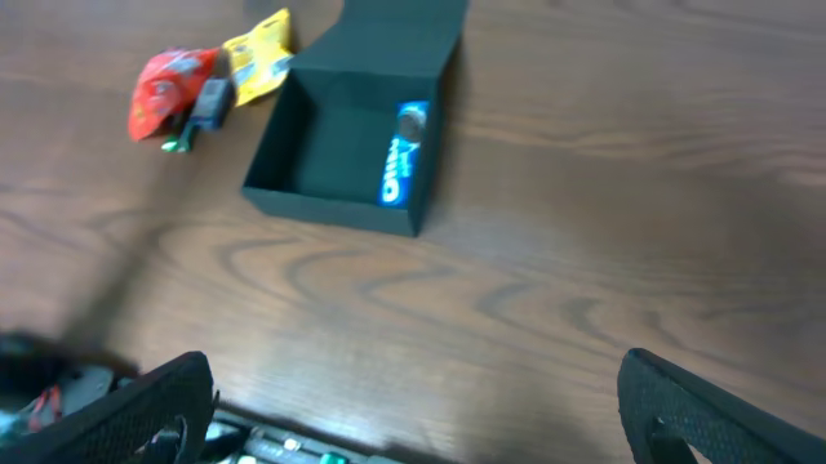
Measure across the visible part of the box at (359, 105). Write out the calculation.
Actual size ≈ 21.1 cm
Opposite edges: (282, 91), (443, 121)
Size in the image = √((443 − 282)² + (121 − 91)²) = 164 px
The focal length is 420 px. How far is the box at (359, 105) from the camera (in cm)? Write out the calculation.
Depth = focal length × actual size ÷ size in the image = 420 × 21.1 ÷ 164 = 54.0 cm
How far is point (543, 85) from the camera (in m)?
0.57
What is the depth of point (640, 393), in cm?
8.4
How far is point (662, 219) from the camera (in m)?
0.47
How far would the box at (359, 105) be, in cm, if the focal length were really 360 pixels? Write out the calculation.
Depth = focal length × actual size ÷ size in the image = 360 × 21.1 ÷ 164 = 46.3 cm
